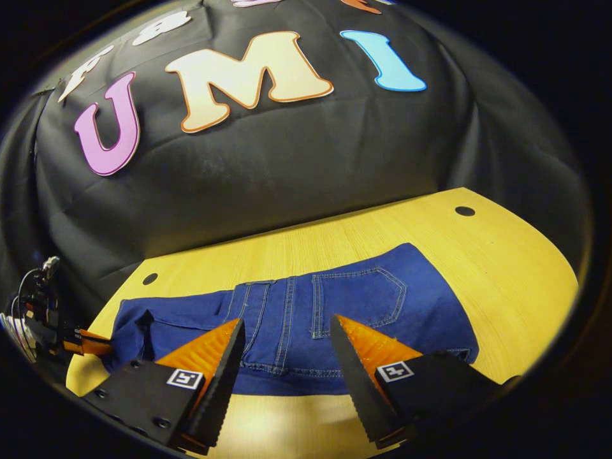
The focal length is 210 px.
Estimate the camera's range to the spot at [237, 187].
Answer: 45.1 cm.
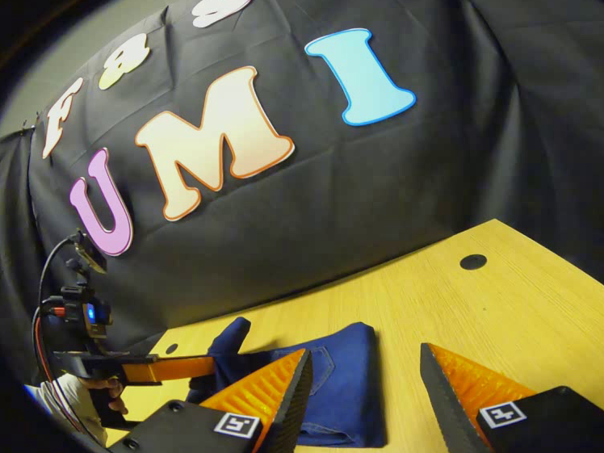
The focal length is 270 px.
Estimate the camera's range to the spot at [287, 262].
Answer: 61.8 cm.
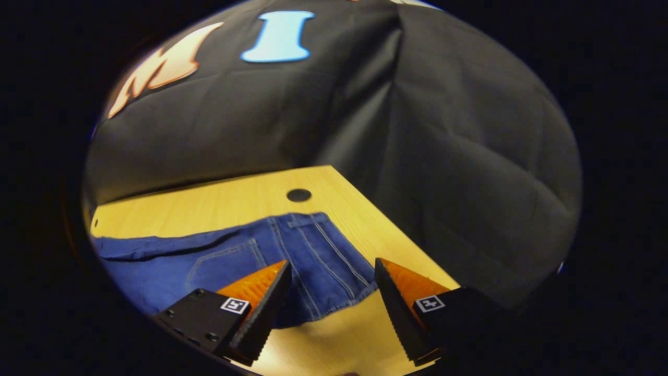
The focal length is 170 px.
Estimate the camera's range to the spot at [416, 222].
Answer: 63.3 cm.
